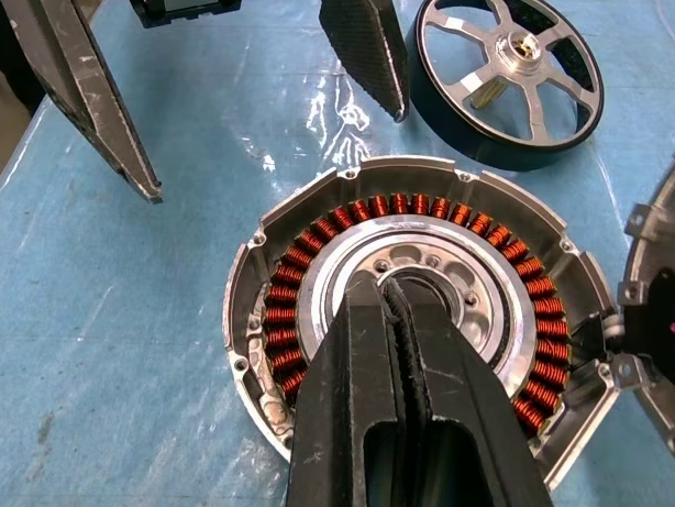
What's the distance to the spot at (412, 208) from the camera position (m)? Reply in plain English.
Along the camera's viewing axis, the spot at (412, 208) is 0.129 meters out.

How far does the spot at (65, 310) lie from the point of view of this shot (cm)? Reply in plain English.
The spot at (65, 310) has a depth from the camera of 13.2 centimeters.

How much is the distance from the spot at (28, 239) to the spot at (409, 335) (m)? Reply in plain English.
Straight-line distance, the spot at (28, 239) to the spot at (409, 335): 0.139 meters.

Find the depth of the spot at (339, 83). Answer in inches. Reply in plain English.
In camera coordinates, the spot at (339, 83) has a depth of 7.6 inches.

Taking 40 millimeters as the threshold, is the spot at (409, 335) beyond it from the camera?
yes

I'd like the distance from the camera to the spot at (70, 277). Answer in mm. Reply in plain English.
The spot at (70, 277) has a depth from the camera of 138 millimeters.

